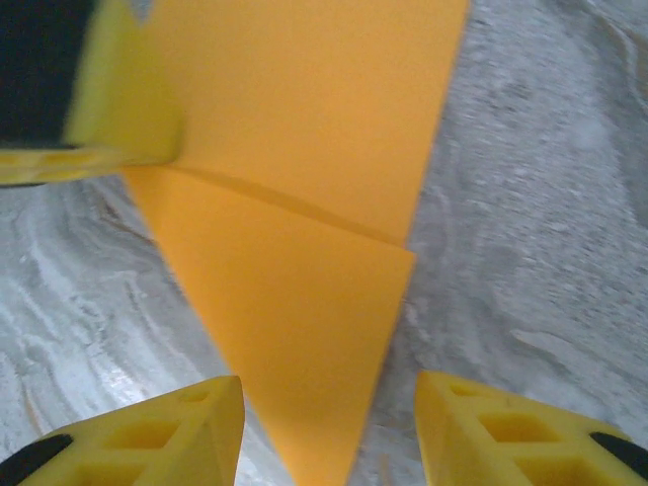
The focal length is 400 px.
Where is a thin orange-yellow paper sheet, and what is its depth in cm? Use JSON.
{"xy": [318, 95], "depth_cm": 14.8}
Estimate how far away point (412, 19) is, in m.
0.15
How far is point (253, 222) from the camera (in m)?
0.15
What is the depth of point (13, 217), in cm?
15.7
